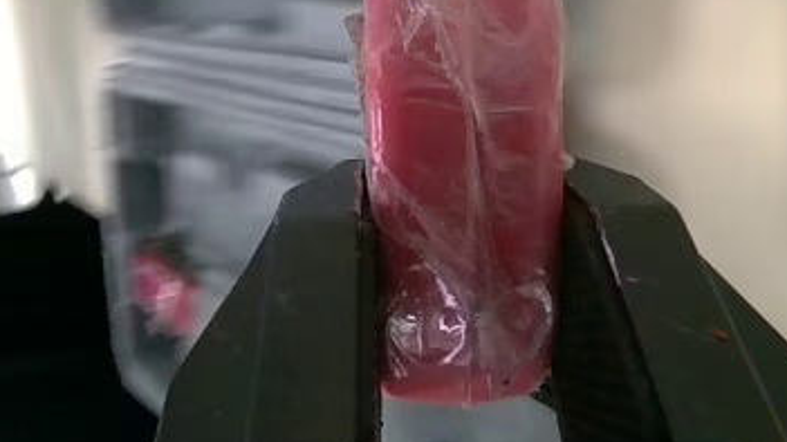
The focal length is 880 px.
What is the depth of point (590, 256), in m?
0.07
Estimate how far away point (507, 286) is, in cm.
7.9
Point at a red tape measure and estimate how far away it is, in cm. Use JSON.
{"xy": [458, 162], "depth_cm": 7.7}
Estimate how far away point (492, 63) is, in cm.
7.6
